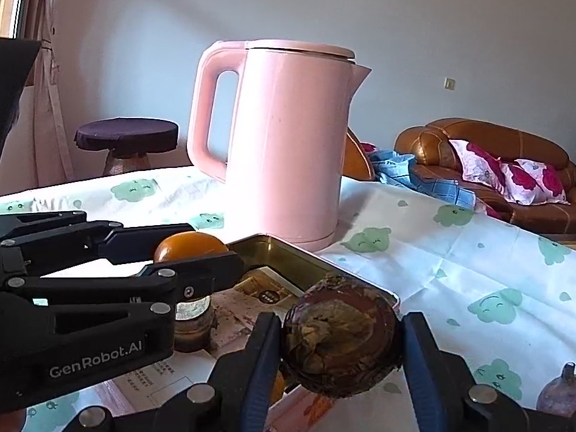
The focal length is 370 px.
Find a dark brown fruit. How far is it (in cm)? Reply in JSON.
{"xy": [341, 343], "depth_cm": 10.4}
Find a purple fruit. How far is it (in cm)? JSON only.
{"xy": [568, 392], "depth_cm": 19.9}
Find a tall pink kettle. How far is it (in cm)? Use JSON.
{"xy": [280, 173], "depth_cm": 38.9}
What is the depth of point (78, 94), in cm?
192.1
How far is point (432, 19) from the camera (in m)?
2.544
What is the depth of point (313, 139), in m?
0.381
